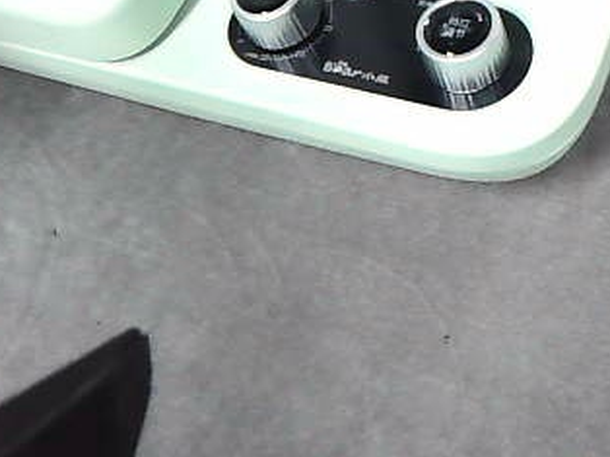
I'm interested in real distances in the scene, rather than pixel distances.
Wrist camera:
what is distance between the point at (506,170) and the point at (463,172)
Roughly is fine.
17 millimeters
please estimate depth for the point at (552,271)
Roughly is fine.
341 millimeters
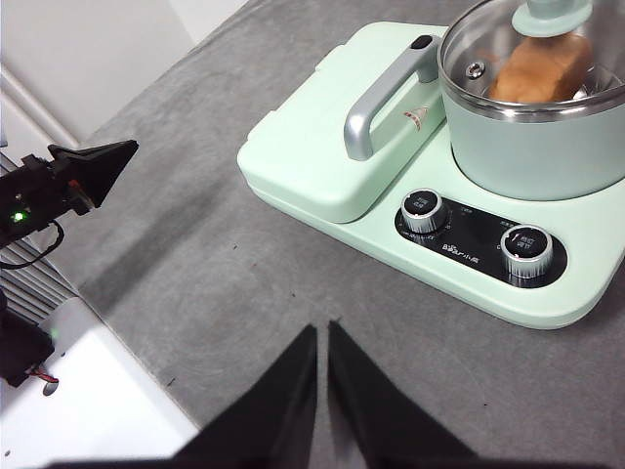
what is distance between the point at (20,132) and the point at (575,319)
Roughly is fine.
1362 millimeters
please estimate depth for the point at (575,319)
Roughly is fine.
295 millimeters
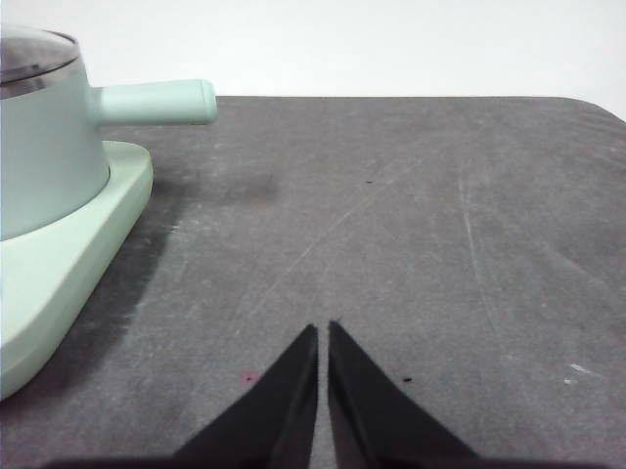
what is distance between the point at (537,30) and the steamer at (44,147)
Roughly is fine.
658 millimeters
please estimate depth for the point at (133,411)
Roughly is fine.
232 millimeters
